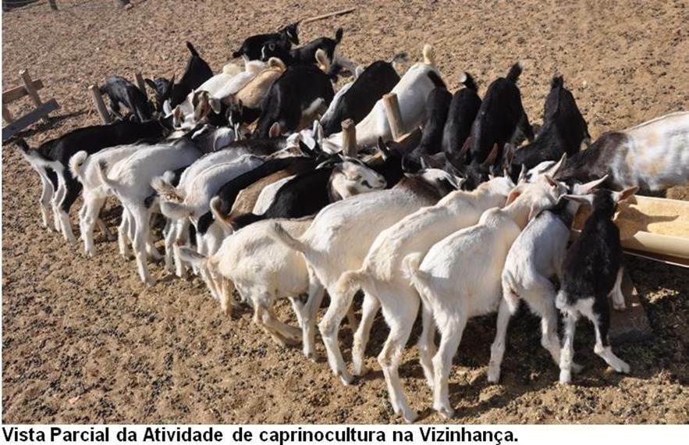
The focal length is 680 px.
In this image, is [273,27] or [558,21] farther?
[273,27]

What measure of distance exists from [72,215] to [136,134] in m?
1.33

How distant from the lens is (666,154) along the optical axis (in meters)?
5.70

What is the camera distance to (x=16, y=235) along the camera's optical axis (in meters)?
8.11

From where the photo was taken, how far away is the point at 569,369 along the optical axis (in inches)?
172

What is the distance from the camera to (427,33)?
35.7 ft

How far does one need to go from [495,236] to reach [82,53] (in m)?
12.6

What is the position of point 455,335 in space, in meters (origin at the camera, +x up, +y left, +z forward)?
(-0.69, -0.68, 4.20)

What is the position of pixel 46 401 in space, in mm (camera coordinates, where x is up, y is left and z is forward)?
(-1412, 2350, 5395)

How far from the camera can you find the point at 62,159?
24.5 ft

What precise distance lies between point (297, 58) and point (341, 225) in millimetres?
6297

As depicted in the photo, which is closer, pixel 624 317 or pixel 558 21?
pixel 624 317

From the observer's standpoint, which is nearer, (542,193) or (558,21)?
(542,193)

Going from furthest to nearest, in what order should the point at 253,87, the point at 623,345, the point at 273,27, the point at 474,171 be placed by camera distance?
the point at 273,27 > the point at 253,87 > the point at 474,171 > the point at 623,345

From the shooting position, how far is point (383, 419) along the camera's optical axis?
14.9 feet

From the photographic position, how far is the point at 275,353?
17.6 ft

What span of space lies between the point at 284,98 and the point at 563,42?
4.00m

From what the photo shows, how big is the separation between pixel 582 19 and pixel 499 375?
6.97 m

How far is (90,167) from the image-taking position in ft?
22.9

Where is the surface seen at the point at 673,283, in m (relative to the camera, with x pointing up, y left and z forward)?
(-0.45, -2.42, 5.04)

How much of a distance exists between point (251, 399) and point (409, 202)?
1854 mm

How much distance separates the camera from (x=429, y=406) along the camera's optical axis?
14.9 feet

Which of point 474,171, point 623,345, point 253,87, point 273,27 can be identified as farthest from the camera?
point 273,27
